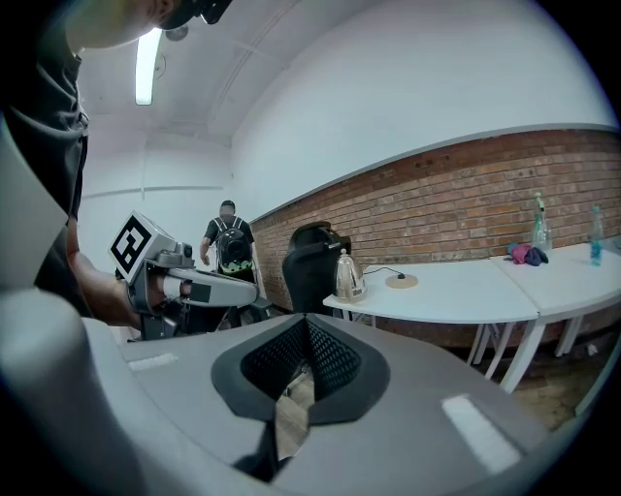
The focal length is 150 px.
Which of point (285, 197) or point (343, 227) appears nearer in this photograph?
point (343, 227)

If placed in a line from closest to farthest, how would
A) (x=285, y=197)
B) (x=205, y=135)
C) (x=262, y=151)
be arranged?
(x=285, y=197), (x=262, y=151), (x=205, y=135)

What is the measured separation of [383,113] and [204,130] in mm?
3144

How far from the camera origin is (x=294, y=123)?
129.7cm

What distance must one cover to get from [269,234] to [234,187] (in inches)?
51.43

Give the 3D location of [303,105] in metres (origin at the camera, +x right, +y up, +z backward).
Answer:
(-0.071, 1.408, -1.191)

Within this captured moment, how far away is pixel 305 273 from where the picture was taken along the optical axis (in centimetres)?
65.8

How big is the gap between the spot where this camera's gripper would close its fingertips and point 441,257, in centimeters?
104.2

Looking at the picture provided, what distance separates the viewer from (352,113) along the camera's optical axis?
34.77 inches

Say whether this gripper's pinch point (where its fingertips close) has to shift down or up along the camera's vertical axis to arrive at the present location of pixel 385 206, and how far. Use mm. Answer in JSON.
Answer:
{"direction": "up", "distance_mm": 298}

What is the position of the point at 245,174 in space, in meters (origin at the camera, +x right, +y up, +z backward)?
(-1.026, 1.064, -2.124)

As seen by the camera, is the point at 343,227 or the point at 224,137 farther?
the point at 224,137

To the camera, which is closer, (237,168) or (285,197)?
(285,197)

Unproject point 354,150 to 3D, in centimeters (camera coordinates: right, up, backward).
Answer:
(31.7, 64.8, -92.8)

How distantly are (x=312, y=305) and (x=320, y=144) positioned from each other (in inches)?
48.11

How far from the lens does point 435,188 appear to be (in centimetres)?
72.4

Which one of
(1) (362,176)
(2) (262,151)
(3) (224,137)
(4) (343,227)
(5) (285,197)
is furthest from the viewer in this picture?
(3) (224,137)

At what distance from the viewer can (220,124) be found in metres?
2.05

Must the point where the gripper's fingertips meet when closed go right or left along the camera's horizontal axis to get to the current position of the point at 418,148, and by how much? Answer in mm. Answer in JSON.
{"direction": "right", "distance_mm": 636}

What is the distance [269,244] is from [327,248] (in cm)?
150.4

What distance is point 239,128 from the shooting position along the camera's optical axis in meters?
2.30

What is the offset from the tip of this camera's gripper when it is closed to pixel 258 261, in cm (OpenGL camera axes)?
(-84.5, -27.6, -222.8)

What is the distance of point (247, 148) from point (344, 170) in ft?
6.25

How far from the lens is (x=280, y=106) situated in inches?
56.08

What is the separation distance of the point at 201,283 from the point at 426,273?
3.301ft

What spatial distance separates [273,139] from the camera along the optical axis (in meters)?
1.57

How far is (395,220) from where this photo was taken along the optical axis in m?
0.93
